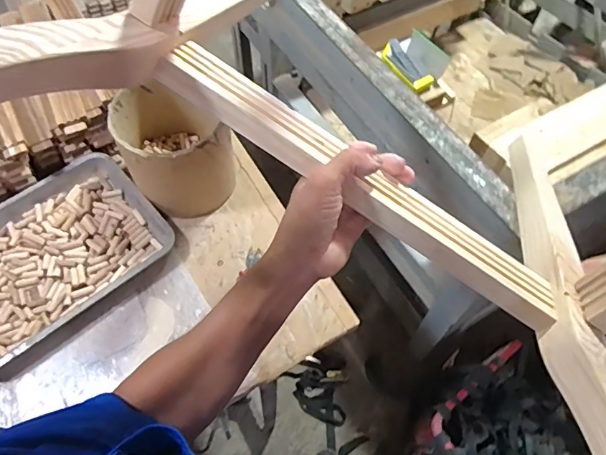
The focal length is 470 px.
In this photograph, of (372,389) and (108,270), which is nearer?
(108,270)

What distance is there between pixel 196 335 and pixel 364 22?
51.57 inches

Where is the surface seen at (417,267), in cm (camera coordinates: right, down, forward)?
(31.5, 11.0, 129.7)

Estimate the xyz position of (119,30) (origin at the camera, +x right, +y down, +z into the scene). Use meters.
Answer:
(-0.144, -0.154, 0.359)

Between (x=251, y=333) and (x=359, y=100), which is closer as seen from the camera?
(x=251, y=333)

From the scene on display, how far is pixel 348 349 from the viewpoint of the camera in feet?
5.091

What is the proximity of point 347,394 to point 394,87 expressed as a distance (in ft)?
3.153

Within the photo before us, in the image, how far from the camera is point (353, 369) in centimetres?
152.4

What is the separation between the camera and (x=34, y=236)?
2.806 ft

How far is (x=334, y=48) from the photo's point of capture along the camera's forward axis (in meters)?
1.152

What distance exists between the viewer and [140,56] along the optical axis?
0.366 metres

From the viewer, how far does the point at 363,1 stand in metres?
1.266

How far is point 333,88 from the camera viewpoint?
3.964 ft

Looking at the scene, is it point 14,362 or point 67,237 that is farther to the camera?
point 67,237

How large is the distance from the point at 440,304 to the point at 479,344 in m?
0.358

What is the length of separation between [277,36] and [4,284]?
1.008 metres

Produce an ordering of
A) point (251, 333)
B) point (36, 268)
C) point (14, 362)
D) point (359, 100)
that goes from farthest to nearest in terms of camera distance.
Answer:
point (359, 100) > point (36, 268) > point (14, 362) > point (251, 333)

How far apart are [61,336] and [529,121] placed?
3.253 feet

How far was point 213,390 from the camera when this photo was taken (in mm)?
421

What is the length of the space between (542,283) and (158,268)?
0.638 meters

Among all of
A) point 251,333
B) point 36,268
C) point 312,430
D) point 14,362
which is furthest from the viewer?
point 312,430

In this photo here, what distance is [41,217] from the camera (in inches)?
34.49

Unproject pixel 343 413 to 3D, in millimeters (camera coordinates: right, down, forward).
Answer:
(125, 584, 1471)
